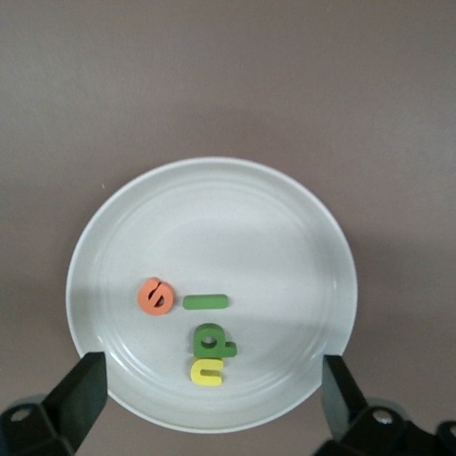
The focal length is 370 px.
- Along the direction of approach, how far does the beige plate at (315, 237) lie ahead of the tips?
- 98mm.
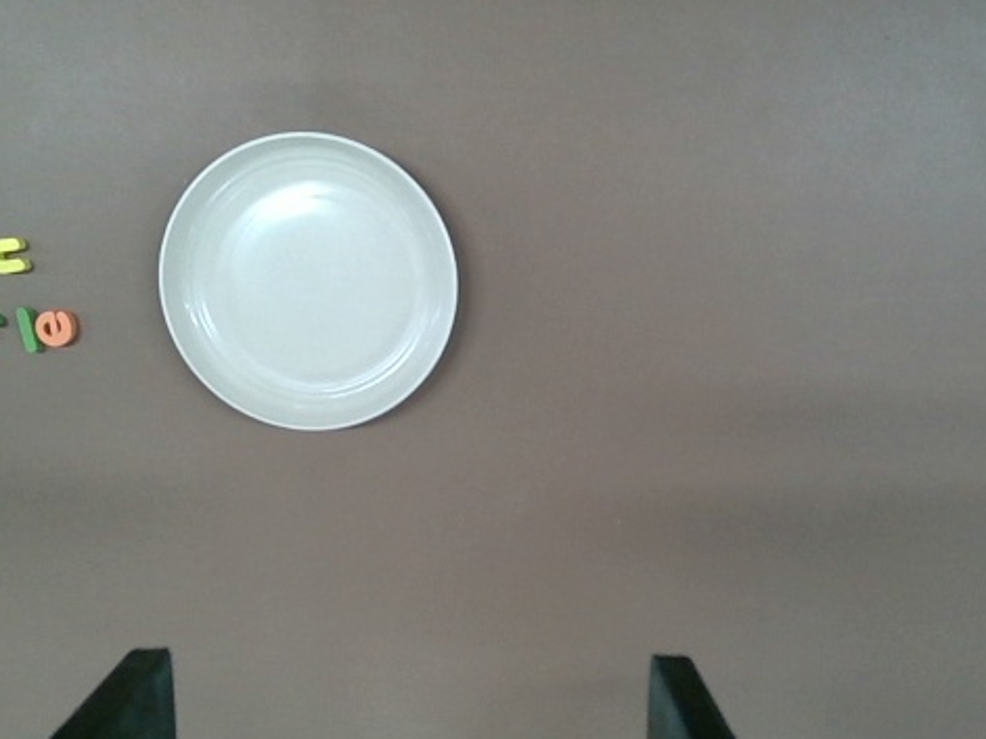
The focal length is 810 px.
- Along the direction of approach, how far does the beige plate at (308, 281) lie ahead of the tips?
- 408mm.
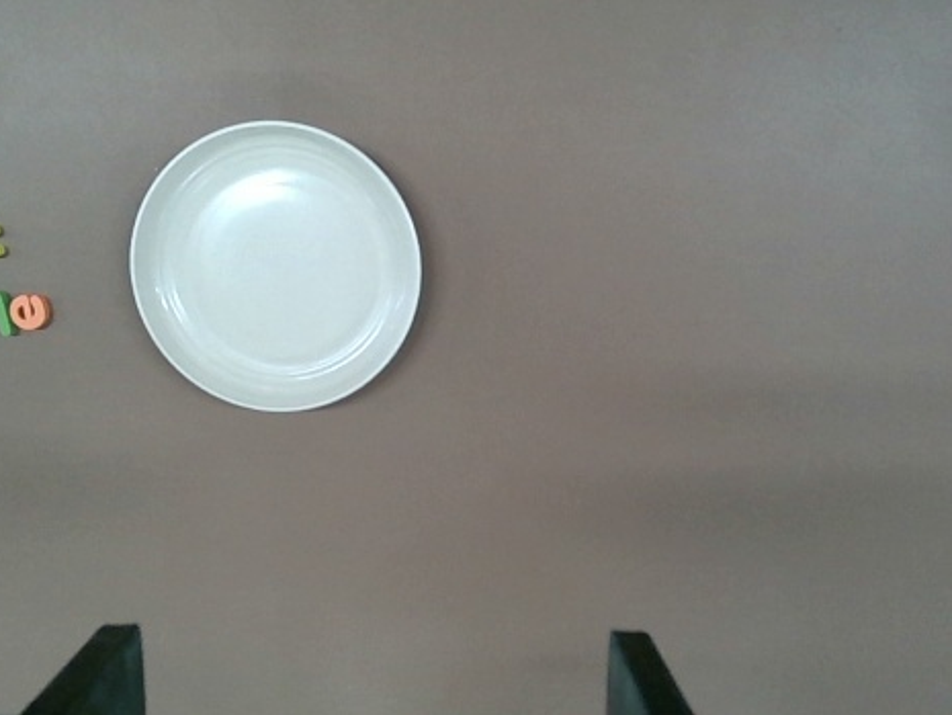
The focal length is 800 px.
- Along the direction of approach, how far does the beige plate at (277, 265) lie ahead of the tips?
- 410mm.
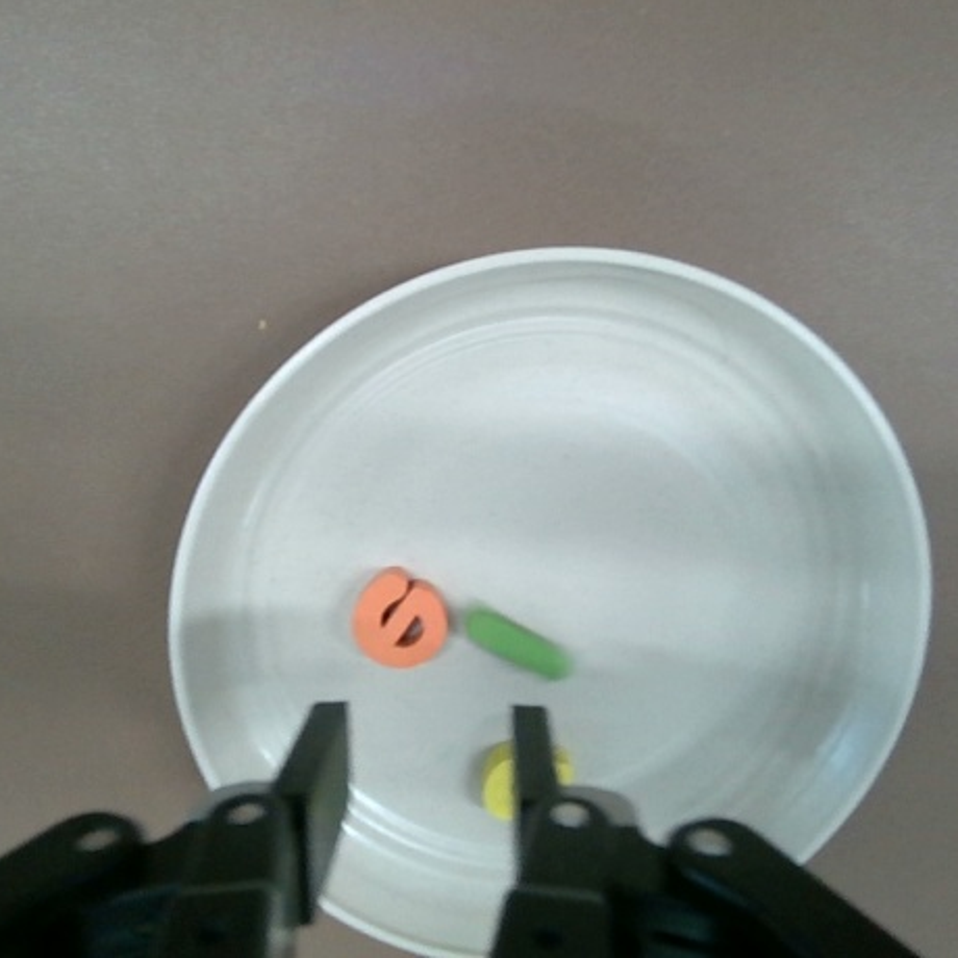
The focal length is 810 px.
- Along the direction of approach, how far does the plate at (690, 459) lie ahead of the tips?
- 63mm.
